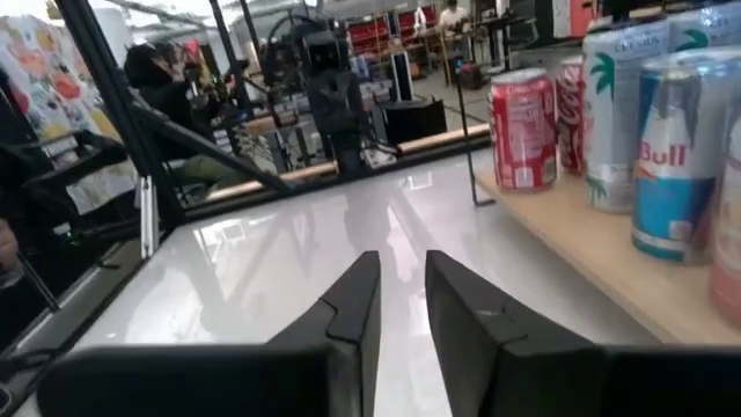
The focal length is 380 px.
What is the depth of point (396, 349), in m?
0.305
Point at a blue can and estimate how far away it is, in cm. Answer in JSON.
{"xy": [688, 79], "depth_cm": 20.7}
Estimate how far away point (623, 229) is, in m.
0.297
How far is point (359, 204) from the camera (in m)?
0.609
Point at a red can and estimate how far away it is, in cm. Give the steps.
Pixel: (570, 85)
Endpoints: (570, 58), (570, 172)
Size in pixels = 172 - 58 = 114 px
True size ~ 12.1 cm
Distance = focal length * true size / size in pixels = 380 * 12.1 / 114 = 40.3 cm
